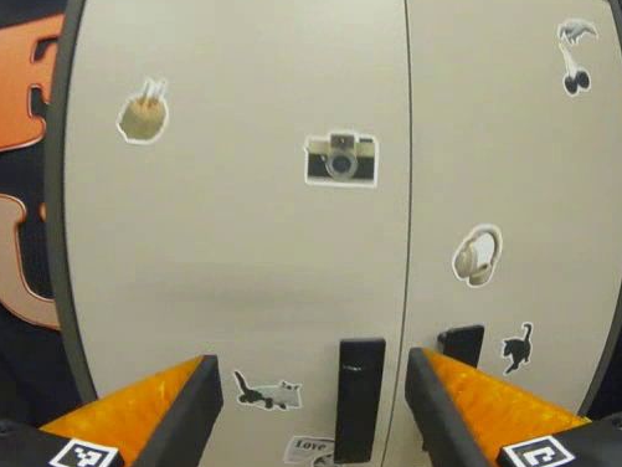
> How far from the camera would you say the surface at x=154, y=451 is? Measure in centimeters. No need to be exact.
9 centimeters.
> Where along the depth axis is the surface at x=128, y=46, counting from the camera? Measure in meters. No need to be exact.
0.24 meters.
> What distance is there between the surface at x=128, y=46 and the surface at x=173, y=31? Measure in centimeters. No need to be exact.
4 centimeters.
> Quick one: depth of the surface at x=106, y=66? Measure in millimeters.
242 millimeters.
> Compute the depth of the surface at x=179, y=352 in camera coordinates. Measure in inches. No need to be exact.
11 inches.
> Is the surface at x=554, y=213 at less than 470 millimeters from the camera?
Yes.
